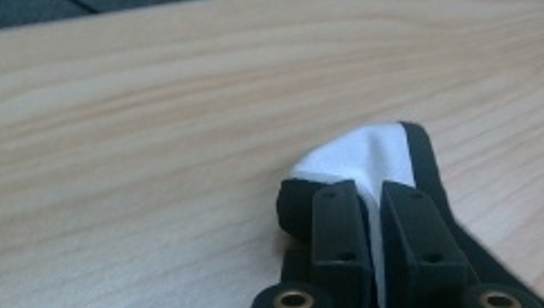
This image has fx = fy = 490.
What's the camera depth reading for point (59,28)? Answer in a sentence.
It's about 6.3 inches away.
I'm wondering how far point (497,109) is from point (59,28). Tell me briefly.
Close to 5.5 inches.
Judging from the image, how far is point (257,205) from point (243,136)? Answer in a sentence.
My estimate is 0.9 inches.
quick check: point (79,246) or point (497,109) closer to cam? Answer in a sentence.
It looks like point (79,246) is nearer.
